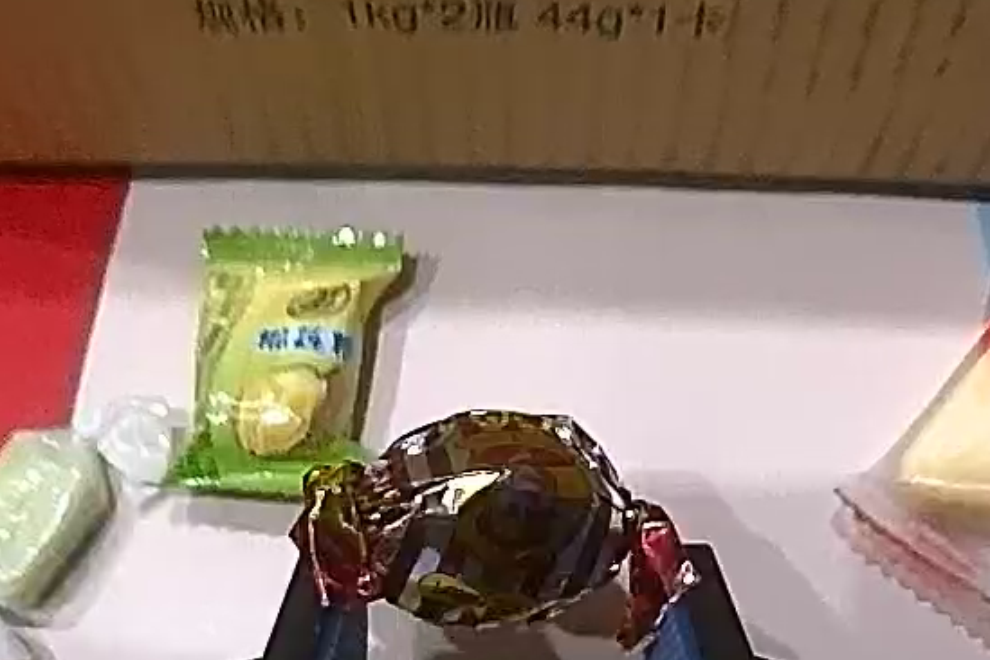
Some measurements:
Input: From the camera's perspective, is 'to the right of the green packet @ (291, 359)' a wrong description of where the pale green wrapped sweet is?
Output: yes
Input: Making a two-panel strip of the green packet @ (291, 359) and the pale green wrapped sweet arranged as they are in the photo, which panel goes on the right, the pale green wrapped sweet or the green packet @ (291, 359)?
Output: the green packet
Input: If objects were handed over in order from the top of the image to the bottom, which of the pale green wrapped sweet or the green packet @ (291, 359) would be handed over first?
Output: the green packet
